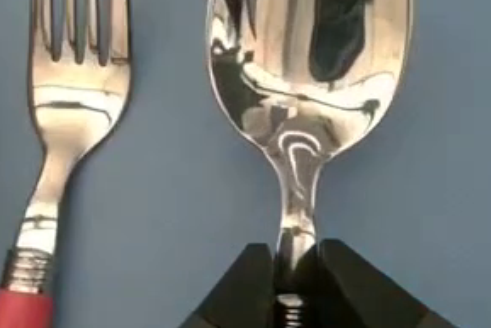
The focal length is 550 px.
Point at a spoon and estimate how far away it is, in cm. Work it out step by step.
Pixel: (310, 16)
Opposite edges: (221, 106), (389, 106)
Apparent span = 389 - 221 = 168 px
True span ~ 3.2 cm
Distance from the camera = focal length * true span / apparent span = 550 * 3.2 / 168 = 10.5 cm
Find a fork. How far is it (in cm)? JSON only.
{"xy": [80, 75], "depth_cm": 13.1}
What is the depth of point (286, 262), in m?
0.100
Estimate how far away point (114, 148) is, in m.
0.130
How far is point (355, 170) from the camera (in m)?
0.123
